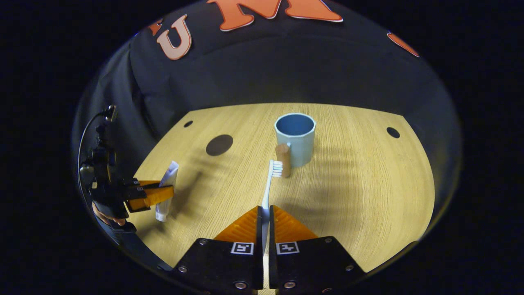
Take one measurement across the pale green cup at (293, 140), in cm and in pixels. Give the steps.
True span ≈ 6.9 cm
Opposite edges: (277, 140), (314, 140)
Span in the image = 314 − 277 = 37 px
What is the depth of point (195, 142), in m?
0.460
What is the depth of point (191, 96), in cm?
57.8
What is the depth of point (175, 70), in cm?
42.5
